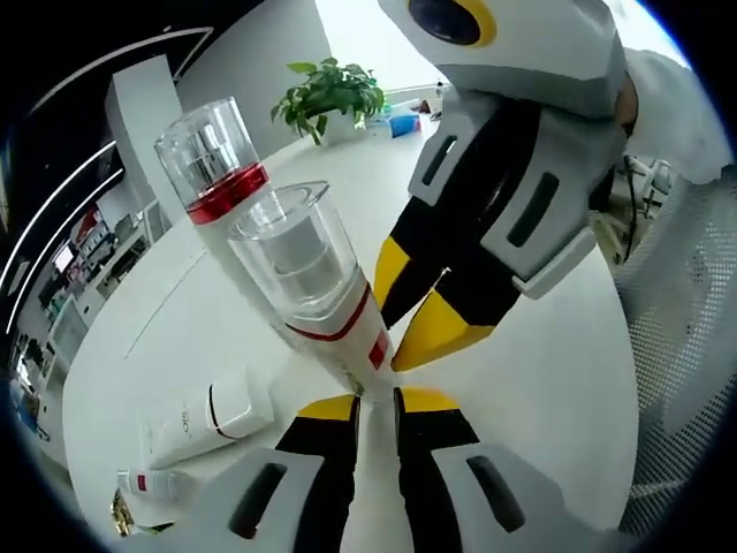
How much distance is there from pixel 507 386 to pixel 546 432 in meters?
0.041

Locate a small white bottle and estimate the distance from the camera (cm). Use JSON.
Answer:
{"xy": [334, 305], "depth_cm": 6.9}

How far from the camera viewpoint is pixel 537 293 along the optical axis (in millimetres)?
65

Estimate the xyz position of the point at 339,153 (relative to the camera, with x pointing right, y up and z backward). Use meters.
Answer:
(-0.095, 0.344, -0.618)

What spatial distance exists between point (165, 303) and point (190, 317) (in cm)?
11.9

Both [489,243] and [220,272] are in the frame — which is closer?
[489,243]

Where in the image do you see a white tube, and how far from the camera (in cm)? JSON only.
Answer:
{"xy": [213, 421], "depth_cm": 11.0}

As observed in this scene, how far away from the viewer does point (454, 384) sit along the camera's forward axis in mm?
131

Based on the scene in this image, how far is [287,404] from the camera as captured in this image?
0.144m

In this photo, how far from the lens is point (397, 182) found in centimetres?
36.0

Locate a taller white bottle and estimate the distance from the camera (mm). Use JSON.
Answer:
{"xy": [219, 184], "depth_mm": 84}

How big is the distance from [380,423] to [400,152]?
20.30 inches

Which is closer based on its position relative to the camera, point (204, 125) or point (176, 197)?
point (204, 125)

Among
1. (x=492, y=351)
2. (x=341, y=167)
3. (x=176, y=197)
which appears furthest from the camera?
(x=176, y=197)

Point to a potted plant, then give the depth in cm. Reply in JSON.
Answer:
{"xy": [328, 98], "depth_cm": 61.0}

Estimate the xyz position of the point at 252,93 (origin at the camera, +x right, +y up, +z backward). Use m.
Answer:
(-1.393, 2.116, -1.975)

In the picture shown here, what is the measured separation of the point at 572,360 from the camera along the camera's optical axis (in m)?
0.113

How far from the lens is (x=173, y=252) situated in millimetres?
459

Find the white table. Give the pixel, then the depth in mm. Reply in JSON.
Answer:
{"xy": [541, 380], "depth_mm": 113}

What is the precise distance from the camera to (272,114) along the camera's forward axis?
657 millimetres

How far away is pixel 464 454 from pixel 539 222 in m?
0.070

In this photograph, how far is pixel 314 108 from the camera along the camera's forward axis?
640 mm
